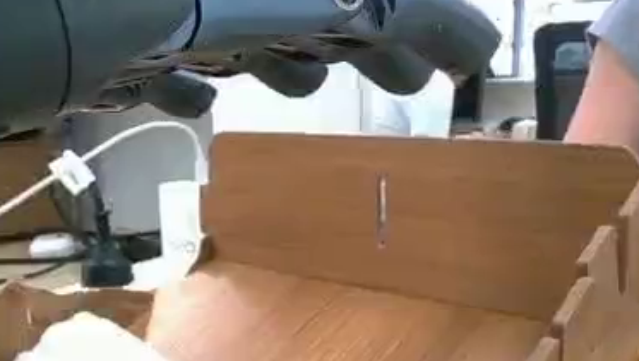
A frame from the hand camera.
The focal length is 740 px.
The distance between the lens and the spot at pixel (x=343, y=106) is 66 cm.
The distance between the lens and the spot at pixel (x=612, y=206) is 23 cm.
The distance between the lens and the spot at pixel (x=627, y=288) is 21 cm.
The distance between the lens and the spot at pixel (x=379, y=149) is 28 cm.
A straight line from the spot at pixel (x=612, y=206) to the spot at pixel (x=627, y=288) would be 4 cm long.
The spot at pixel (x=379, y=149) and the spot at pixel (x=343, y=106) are 38 cm apart.
